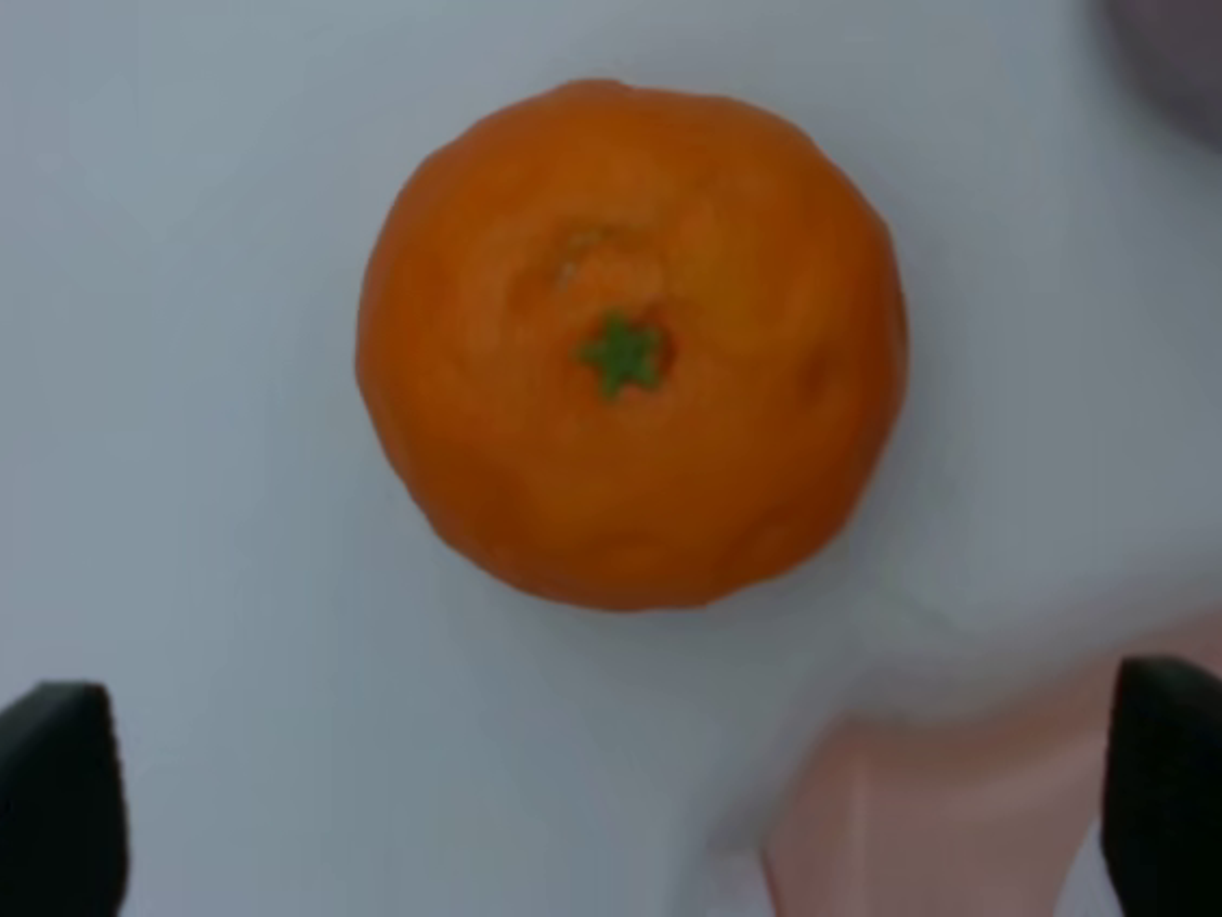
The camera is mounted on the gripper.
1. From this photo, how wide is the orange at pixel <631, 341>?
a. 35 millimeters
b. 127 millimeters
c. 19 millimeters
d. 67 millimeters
d.
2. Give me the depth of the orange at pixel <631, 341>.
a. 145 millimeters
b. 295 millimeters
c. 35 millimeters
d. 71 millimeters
a.
